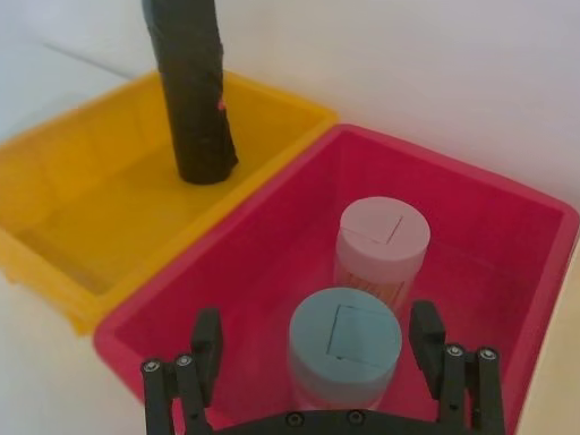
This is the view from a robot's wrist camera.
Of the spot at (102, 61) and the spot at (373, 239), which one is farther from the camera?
spot at (102, 61)
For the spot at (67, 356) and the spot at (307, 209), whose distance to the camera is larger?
spot at (307, 209)
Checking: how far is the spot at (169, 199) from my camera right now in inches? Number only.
15.0
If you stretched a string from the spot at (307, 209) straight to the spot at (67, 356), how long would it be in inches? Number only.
7.4
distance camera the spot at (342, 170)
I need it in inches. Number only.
14.0
